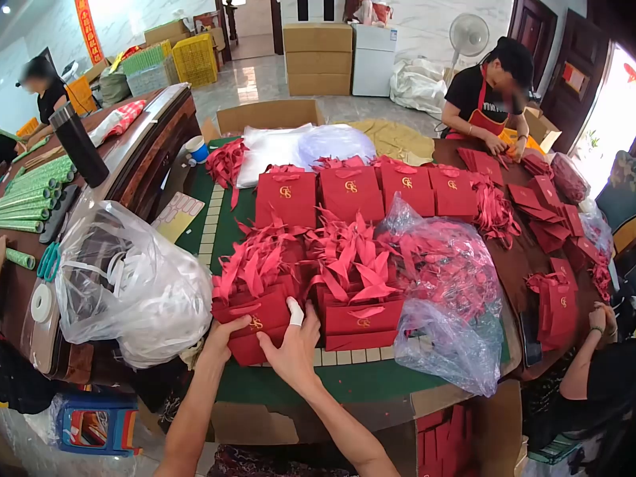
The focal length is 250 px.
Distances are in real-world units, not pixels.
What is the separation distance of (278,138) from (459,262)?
60.8 centimetres

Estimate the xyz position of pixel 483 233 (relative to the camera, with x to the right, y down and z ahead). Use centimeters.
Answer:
(50.8, -1.4, 62.5)

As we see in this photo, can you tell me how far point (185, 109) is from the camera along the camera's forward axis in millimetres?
659

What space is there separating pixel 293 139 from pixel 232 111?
704mm

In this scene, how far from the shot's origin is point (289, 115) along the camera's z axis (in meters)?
1.18

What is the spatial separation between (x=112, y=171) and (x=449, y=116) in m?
1.19

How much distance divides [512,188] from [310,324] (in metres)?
0.92

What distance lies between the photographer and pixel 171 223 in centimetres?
62.5

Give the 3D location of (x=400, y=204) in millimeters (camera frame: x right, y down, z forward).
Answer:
(187, -75, 532)

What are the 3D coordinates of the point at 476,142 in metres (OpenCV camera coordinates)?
(0.698, -0.415, 0.847)

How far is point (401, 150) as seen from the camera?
2.606ft

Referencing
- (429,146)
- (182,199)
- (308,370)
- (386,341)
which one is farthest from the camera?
(429,146)

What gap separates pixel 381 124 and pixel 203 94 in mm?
2005

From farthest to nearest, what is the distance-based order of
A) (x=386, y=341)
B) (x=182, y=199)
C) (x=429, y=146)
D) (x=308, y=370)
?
1. (x=429, y=146)
2. (x=182, y=199)
3. (x=386, y=341)
4. (x=308, y=370)

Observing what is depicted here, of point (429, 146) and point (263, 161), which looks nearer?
point (263, 161)

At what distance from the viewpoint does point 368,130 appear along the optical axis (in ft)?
2.87

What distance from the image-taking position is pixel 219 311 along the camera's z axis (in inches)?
16.24

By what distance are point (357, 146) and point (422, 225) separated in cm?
38.8

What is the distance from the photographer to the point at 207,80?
6.710ft

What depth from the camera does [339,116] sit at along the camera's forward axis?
1815mm

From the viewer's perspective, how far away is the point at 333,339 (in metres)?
0.45

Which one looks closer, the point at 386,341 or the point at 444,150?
the point at 386,341

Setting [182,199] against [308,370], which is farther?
[182,199]
